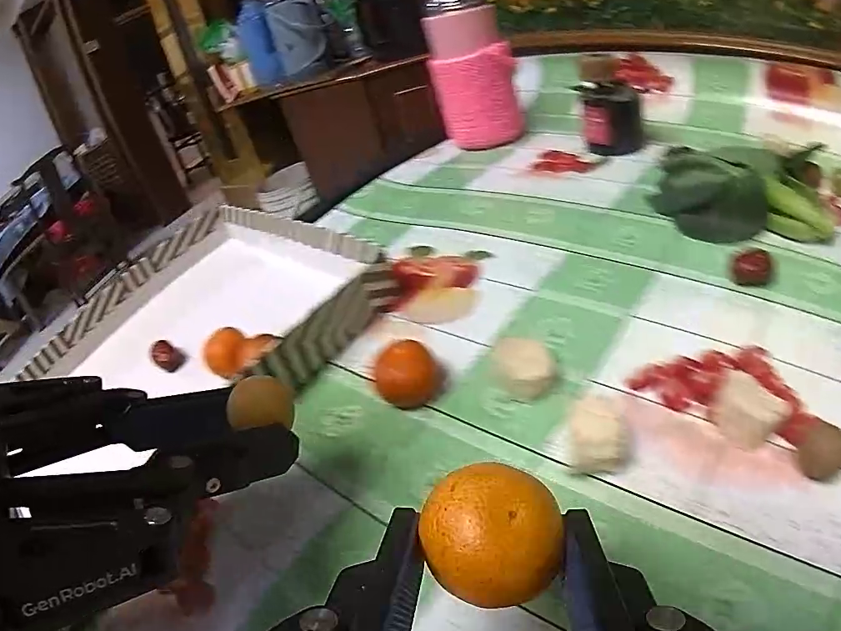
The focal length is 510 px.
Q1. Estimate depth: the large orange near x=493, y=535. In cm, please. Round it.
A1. 10 centimetres

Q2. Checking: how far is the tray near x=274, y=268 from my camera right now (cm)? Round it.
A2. 36 centimetres

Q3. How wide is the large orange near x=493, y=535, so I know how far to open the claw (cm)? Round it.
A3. 3 centimetres

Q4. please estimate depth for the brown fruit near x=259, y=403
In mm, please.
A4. 169 millimetres

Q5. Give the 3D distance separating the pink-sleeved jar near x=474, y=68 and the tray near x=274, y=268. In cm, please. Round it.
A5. 26 centimetres

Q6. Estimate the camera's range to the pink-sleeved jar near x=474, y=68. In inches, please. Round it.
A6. 16 inches

